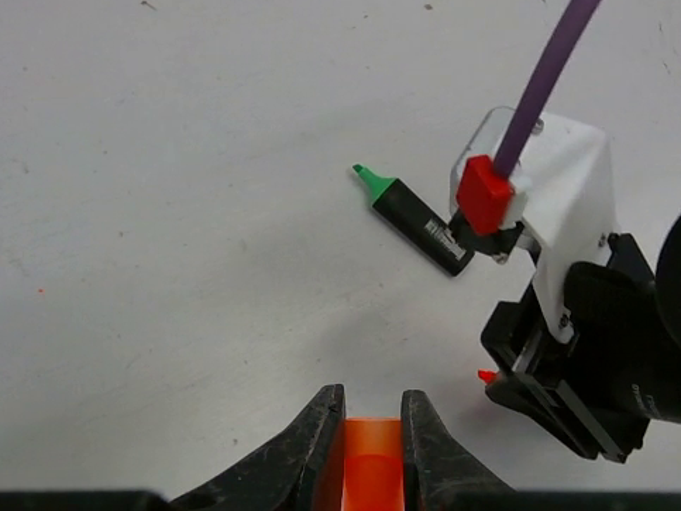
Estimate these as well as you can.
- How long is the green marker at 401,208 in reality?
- 9.8 cm
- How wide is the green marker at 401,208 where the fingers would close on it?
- 2.5 cm
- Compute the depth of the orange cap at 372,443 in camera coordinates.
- 12.2 cm
